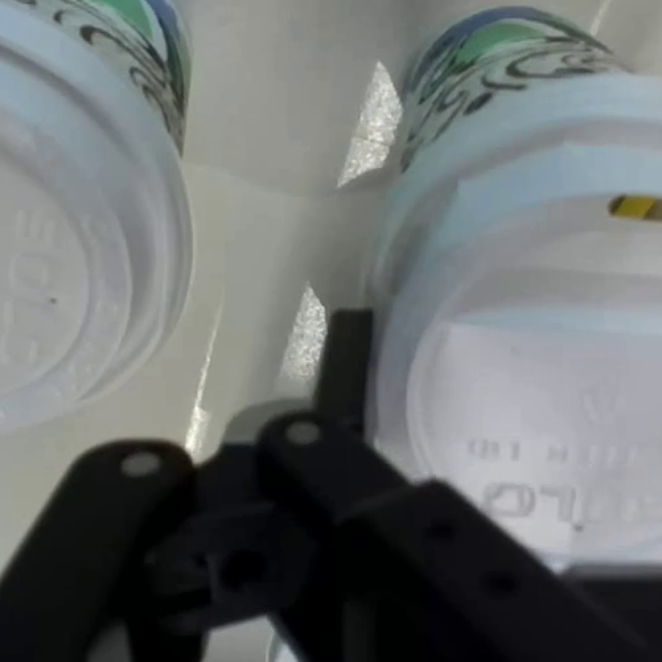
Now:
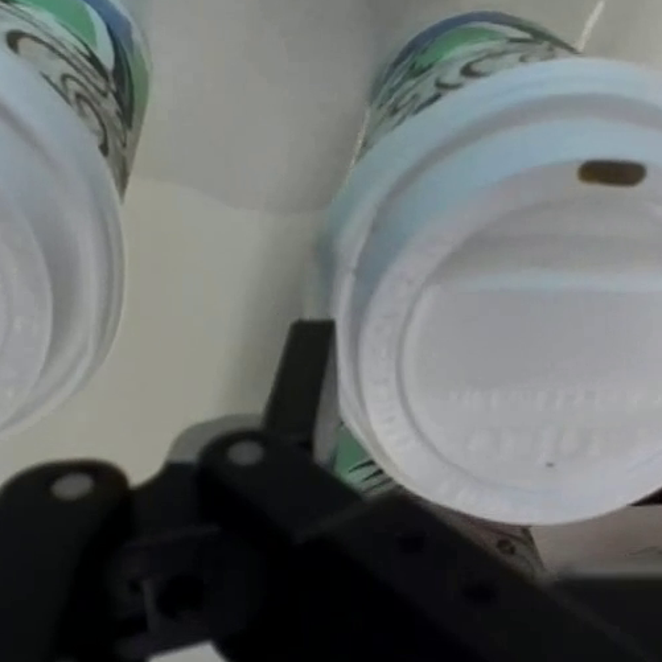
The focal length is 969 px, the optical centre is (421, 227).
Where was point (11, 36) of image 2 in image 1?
[84, 31]
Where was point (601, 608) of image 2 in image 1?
on the gripper
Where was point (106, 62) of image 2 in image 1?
[161, 53]
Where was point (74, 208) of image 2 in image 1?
[150, 197]
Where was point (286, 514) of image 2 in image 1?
on the gripper
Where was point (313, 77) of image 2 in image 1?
[347, 66]
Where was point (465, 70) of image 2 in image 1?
[510, 70]
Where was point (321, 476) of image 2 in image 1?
on the gripper
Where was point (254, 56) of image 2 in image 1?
[290, 44]
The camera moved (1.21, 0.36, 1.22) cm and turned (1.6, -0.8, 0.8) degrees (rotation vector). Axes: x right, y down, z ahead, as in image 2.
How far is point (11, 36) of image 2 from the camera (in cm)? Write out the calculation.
Same point in image 1: (84, 31)
Lens distortion: small
Without the rotation = (84, 31) rotated by (-1.6, 0.8, -0.8) degrees = (98, 64)
Parallax in x = 98 − 11 = 87 px
Pixels from centre = 98 − 421 = -323 px
Depth = (focal length × move right − pixels from centre × move ahead) ÷ parallax = (969 × 1.21 − (-323) × 1.22) ÷ 87 = (1172.49 − (-394.06)) ÷ 87 = 1566.55 ÷ 87 = 18.0 cm
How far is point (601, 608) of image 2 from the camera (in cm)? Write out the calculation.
Same point in image 1: it moves with the camera, so can't triangulate
Depth ≈ 9.1 cm
